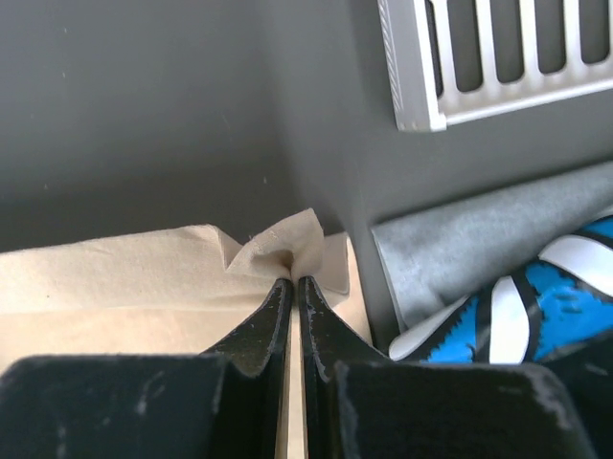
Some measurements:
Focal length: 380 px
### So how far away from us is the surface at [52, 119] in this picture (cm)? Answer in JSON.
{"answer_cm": 25.8}

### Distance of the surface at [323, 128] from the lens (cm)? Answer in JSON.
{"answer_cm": 24.5}

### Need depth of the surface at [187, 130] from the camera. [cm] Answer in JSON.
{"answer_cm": 25.2}

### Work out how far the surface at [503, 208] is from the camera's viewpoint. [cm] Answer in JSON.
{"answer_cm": 22.8}

